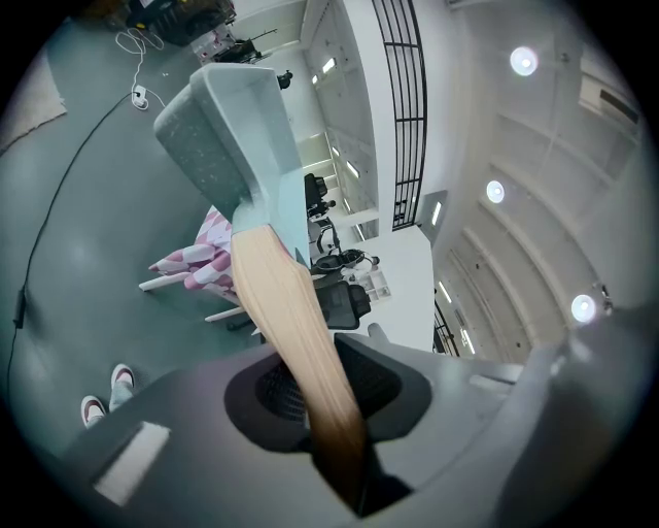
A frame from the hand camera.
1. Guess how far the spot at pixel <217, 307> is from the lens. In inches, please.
Approximately 42.7 inches
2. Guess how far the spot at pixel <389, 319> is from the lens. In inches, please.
Approximately 127.9 inches
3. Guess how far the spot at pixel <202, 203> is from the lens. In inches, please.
Approximately 45.9 inches
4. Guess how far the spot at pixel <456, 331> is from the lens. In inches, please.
Approximately 224.6 inches
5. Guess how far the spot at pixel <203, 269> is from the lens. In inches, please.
Approximately 15.1 inches
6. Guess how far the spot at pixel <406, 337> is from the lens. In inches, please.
Approximately 117.3 inches
